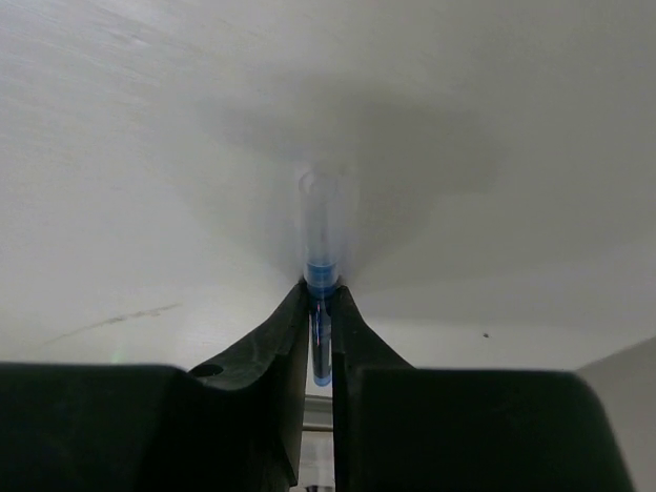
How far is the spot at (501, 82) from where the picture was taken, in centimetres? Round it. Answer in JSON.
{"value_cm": 8}
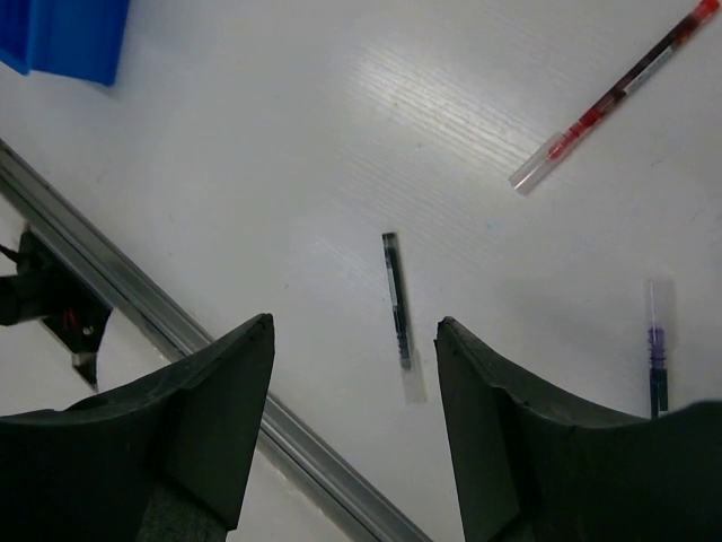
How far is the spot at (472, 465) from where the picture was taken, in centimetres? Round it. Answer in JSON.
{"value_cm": 10}
